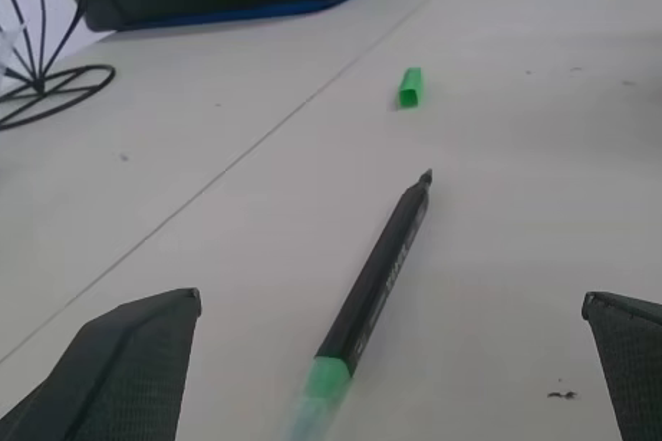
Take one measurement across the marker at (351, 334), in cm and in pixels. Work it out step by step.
True size ≈ 1.1 cm
Opposite edges: (333, 326), (367, 342)
Size in pixels = √((367 - 333)² + (342 - 326)²) = 38 px
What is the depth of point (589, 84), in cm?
26.2
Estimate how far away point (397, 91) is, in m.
0.31
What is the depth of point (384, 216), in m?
0.22
